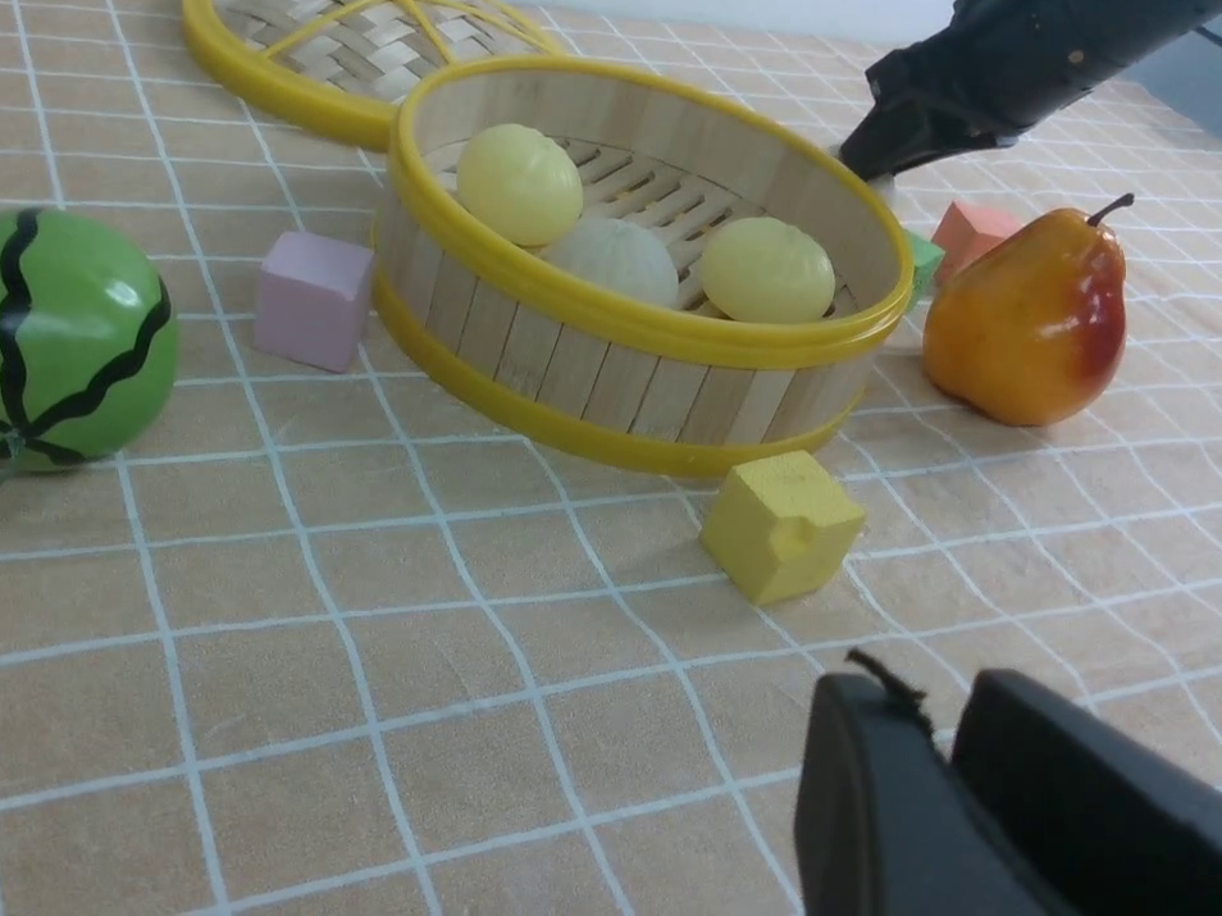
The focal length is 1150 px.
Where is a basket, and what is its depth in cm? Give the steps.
Position in the image: (671, 392)
Endpoints: (388, 189), (876, 351)
Apparent size = √((876 − 388)² + (351 − 189)²) = 514 px
Actual size ≈ 19.4 cm
Distance from the camera = focal length × actual size / apparent size = 1150 × 19.4 / 514 = 43.4 cm
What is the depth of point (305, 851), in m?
0.285
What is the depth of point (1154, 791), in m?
0.094
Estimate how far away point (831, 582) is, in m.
0.411
